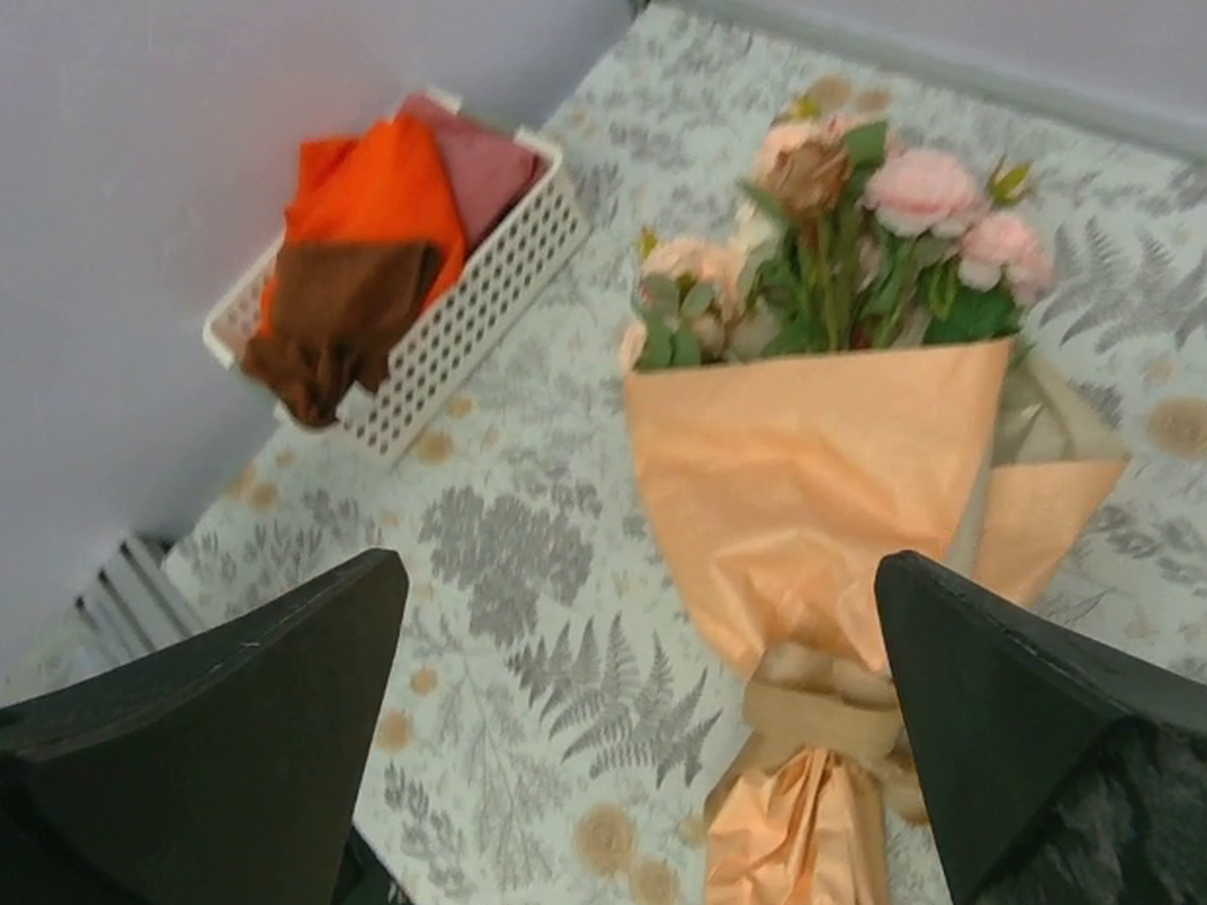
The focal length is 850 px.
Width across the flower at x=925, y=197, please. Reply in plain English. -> It measures about 6.6 cm.
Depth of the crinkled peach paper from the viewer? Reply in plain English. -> Roughly 48.6 cm from the viewpoint.
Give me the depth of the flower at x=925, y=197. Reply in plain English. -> That's 51.2 cm.
